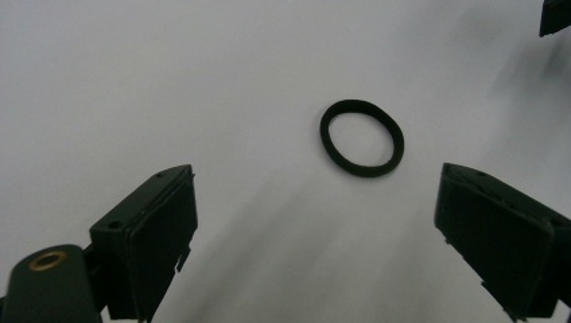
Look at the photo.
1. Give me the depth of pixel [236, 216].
Somewhere near 14.0 centimetres.
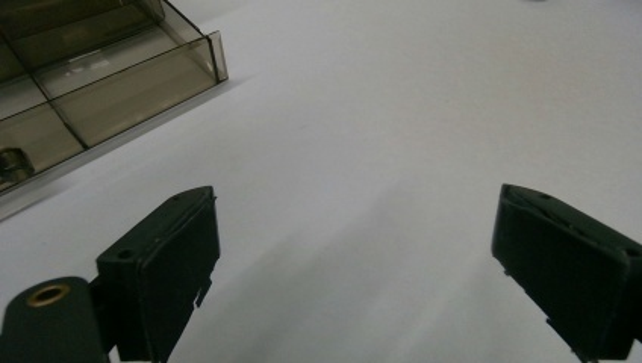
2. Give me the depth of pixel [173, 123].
Somewhere near 16.9 centimetres.
